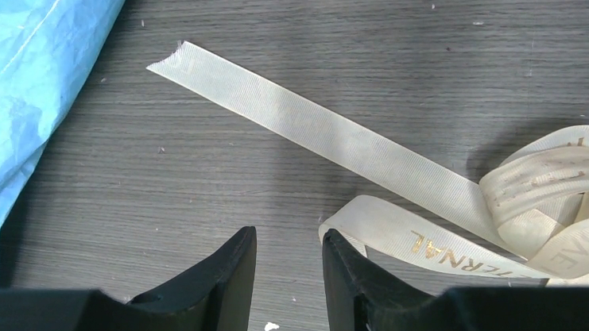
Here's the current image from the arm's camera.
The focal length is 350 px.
In which direction and by how much should the end effector translate sideways to align with the blue paper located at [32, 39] in centimeters? Leave out the unit. Positive means right.
Answer: -11.7
how much further does the gripper need to advance to be level with the blue paper
[centimeters] Leave out the unit.
Answer: 7.3
